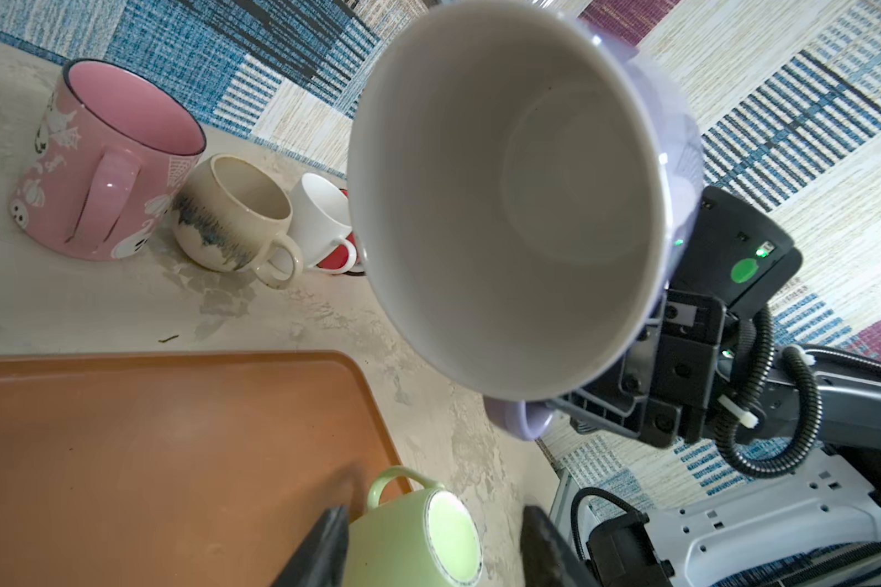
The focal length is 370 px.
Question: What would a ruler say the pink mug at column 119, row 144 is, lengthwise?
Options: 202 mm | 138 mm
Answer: 138 mm

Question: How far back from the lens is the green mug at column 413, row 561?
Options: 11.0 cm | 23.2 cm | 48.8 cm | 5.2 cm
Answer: 23.2 cm

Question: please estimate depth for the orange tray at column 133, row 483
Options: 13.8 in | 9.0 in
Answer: 9.0 in

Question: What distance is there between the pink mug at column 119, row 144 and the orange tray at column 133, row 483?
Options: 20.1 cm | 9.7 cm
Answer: 20.1 cm

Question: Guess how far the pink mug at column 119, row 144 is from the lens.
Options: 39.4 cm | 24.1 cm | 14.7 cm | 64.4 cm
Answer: 24.1 cm

